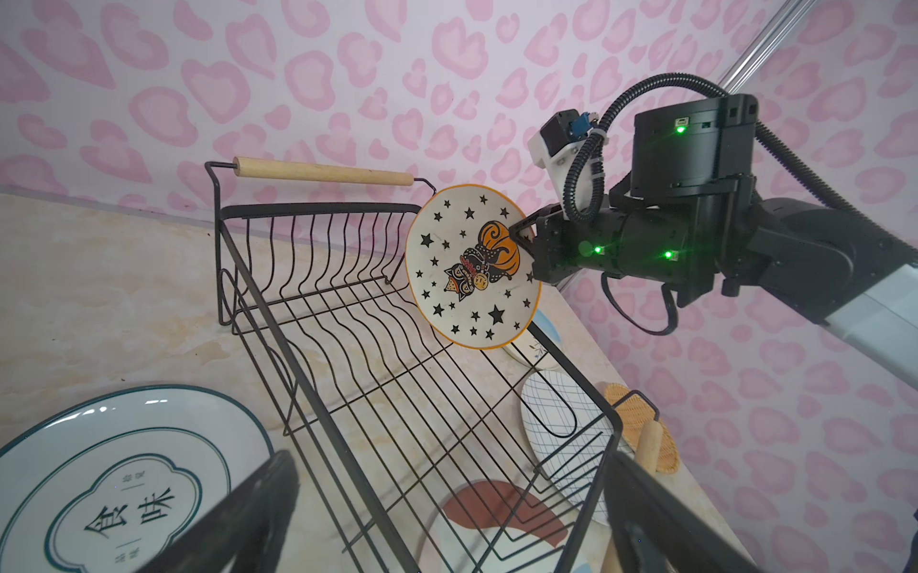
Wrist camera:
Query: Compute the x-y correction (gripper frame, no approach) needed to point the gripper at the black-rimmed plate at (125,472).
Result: The gripper should go 27.7 cm left and 17.1 cm down.
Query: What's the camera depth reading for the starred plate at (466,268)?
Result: The depth is 46.5 cm.
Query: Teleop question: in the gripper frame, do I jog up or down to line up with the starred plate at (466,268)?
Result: For pointing at the starred plate at (466,268), the required vertical shift in the gripper frame is down.
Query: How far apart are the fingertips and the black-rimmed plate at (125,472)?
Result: The black-rimmed plate at (125,472) is 34.8 cm away.
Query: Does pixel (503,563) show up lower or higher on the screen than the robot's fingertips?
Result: Pixel (503,563) is lower in the picture.
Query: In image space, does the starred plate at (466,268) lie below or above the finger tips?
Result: In the image, the starred plate at (466,268) is above the finger tips.
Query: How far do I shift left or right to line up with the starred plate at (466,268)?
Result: About 3.4 cm right.
